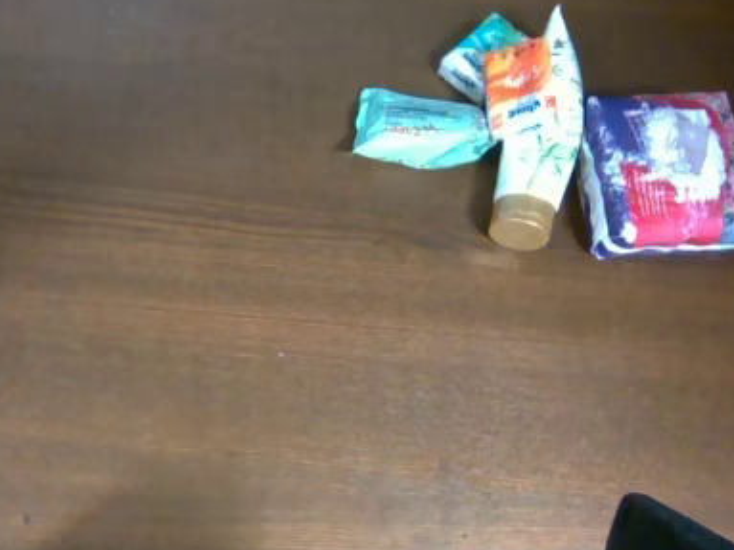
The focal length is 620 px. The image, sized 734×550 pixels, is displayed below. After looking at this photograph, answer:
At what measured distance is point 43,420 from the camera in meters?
0.427

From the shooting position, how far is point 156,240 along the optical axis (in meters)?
0.496

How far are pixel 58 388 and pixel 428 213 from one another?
332mm

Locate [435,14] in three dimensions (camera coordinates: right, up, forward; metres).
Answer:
(0.066, 0.257, 0.638)

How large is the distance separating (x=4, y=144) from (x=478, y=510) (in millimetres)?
488

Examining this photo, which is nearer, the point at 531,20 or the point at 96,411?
the point at 96,411

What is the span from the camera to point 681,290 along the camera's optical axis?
55.8cm

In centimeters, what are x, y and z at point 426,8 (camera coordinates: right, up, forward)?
(5.6, 26.3, 63.8)

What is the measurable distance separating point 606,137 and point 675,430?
0.238 metres

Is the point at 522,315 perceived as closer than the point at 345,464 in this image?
No

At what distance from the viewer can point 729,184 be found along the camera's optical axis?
20.69 inches

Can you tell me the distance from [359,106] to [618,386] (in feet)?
1.052

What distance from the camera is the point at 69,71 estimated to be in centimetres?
54.5

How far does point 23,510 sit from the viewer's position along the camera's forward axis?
1.319ft

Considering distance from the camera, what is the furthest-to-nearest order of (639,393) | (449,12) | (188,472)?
(449,12) > (639,393) > (188,472)

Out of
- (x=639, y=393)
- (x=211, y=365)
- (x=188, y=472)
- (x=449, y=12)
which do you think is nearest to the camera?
(x=188, y=472)

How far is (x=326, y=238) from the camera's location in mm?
522

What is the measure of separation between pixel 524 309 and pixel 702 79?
32.3 centimetres

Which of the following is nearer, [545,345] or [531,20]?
[545,345]

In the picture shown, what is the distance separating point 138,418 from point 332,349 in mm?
156

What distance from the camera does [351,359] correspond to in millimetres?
486

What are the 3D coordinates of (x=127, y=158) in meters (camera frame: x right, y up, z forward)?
(-0.208, 0.102, 0.521)

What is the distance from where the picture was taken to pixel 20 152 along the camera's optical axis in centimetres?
50.6
